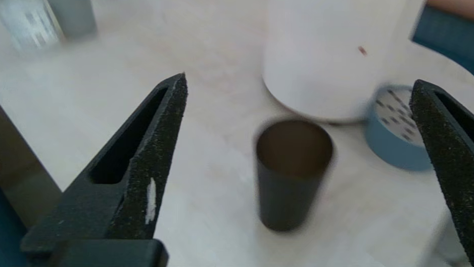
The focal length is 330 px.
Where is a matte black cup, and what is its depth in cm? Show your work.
Location: (294, 146)
Edges: (293, 119), (298, 226)
Size in pixels = √((298 − 293)² + (226 − 119)²) = 107 px
Actual size ≈ 11.6 cm
Depth = focal length × actual size / size in pixels = 330 × 11.6 / 107 = 35.8 cm
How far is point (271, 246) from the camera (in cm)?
36.2
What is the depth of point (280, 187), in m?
0.306
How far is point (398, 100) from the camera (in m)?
0.487
